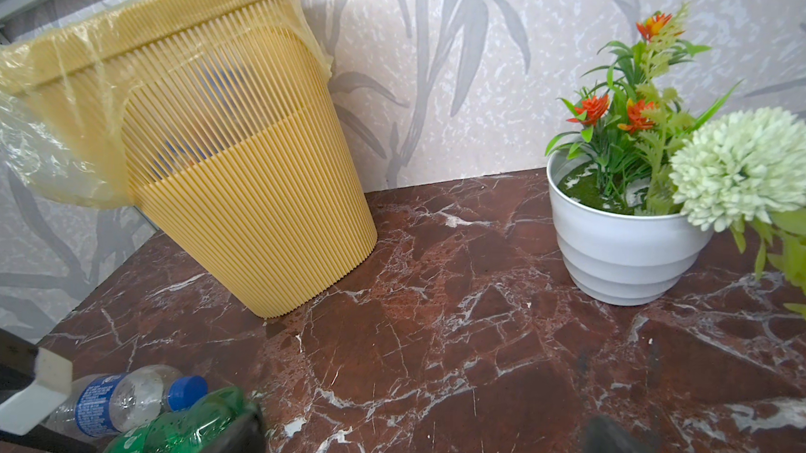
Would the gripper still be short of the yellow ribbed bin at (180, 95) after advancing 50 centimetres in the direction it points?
no
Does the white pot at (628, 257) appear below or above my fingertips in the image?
In the image, the white pot at (628, 257) is above the fingertips.
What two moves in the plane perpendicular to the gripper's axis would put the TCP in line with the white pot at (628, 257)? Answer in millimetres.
To center the white pot at (628, 257) on the tool axis, the gripper moves 160 millimetres right and 30 millimetres down.
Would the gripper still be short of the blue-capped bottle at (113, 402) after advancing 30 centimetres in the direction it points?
no
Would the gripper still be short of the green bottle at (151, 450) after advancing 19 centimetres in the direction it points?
no
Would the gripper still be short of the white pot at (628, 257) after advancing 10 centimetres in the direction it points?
yes
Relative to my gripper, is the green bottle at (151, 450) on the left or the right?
Should be left.
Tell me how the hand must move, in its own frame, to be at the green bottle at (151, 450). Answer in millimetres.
Using the gripper's own axes, the move from the fingertips to the green bottle at (151, 450) is 220 millimetres left, 176 millimetres down and 108 millimetres forward.
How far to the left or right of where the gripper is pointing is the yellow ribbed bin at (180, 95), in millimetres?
It comes to 186 millimetres left.
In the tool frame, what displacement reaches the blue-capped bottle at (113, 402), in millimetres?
Move the gripper 292 millimetres left, 180 millimetres down and 155 millimetres forward.
